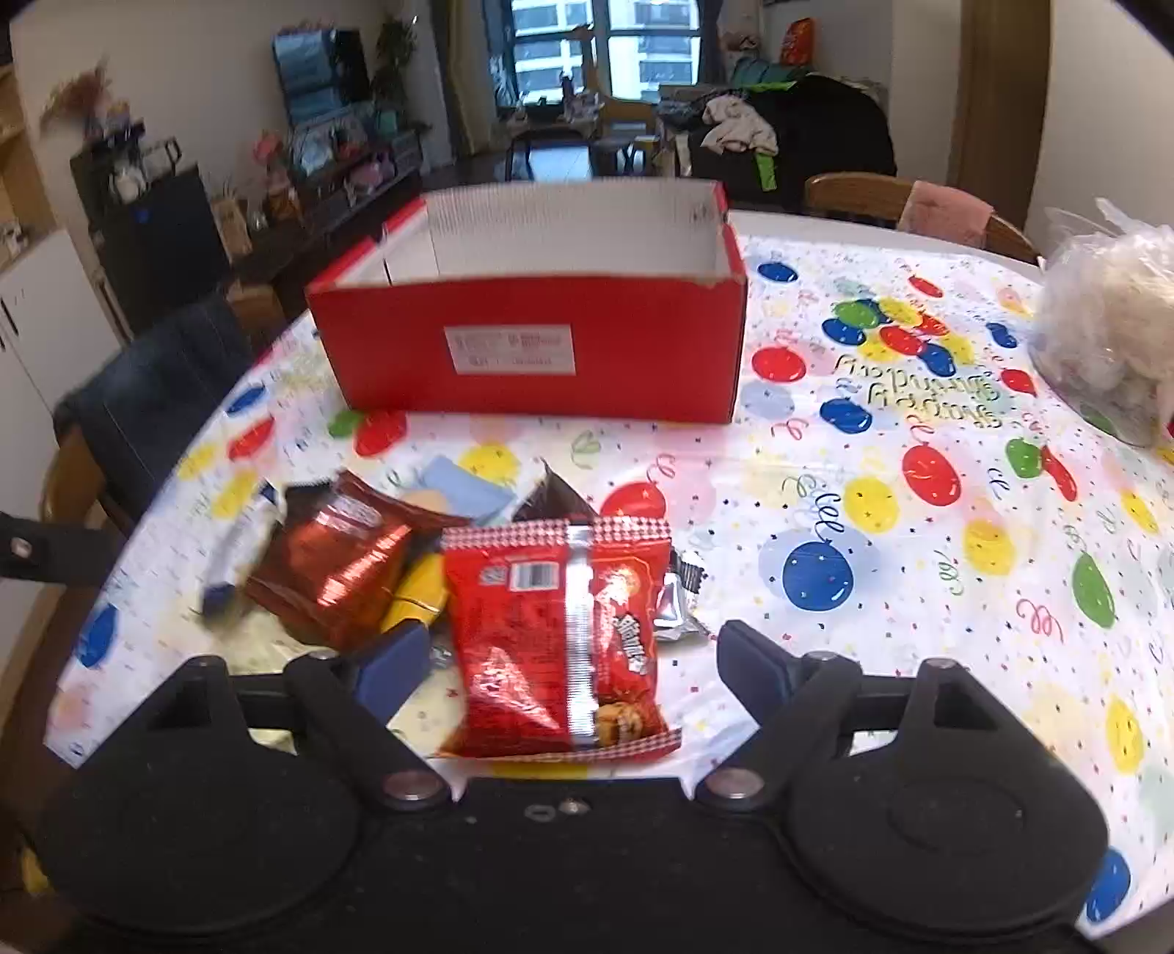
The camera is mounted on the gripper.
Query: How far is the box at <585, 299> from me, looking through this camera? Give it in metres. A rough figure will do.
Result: It's roughly 0.29 metres from the lens.
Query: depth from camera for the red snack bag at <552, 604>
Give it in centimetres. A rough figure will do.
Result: 22 centimetres or so.
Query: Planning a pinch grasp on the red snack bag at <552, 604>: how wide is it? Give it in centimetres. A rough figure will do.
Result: About 8 centimetres across.
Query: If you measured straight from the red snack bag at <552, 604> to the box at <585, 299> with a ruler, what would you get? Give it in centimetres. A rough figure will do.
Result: Looks like 17 centimetres.
